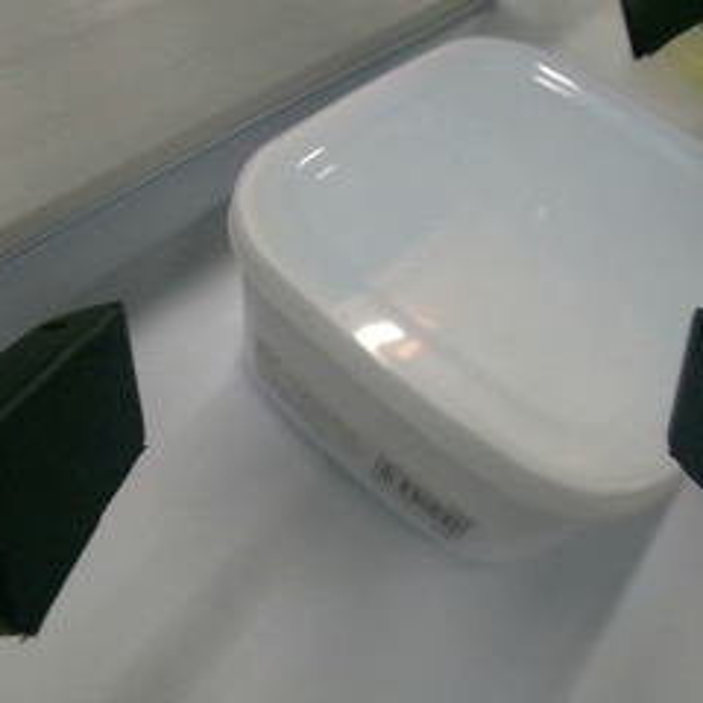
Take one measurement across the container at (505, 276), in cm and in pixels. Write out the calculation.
Physical size ≈ 13.0 cm
Edge pixels: (367, 484), (600, 88)
Apparent size = sqrt((600 - 367)^2 + (484 - 88)^2) = 459 px
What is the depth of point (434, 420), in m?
0.118
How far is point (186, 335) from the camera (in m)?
0.191
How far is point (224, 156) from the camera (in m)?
0.234
